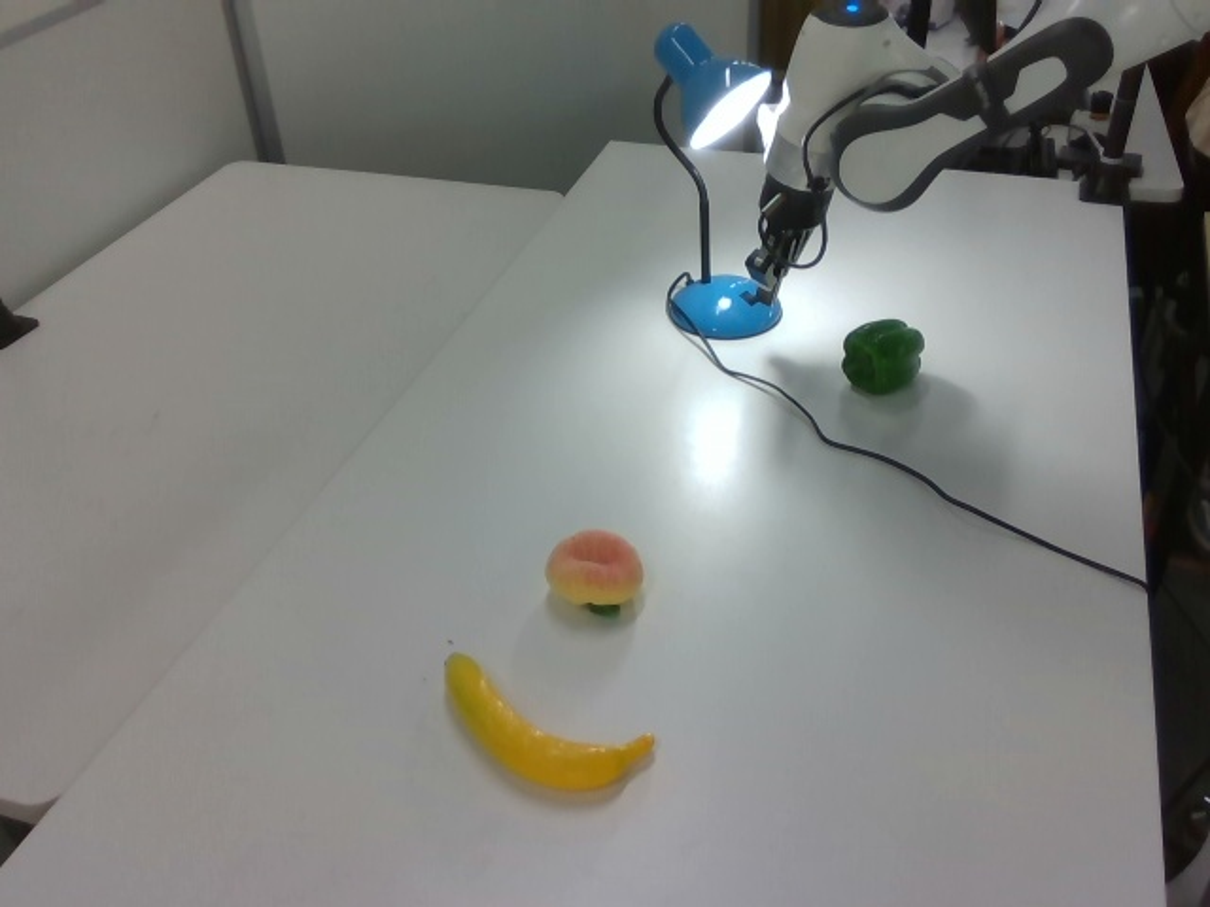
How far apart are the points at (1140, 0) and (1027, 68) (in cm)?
9.4
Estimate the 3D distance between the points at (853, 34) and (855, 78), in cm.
4.3
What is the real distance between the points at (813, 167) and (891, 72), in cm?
11.9
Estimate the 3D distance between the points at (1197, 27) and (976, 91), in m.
0.17
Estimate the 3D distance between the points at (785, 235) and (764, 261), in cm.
3.7
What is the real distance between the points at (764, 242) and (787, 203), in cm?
5.7
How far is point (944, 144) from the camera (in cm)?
100.3
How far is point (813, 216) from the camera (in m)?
1.22
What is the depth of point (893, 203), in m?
1.05
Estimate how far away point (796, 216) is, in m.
1.22
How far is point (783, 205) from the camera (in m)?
1.21
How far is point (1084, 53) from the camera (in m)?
0.92
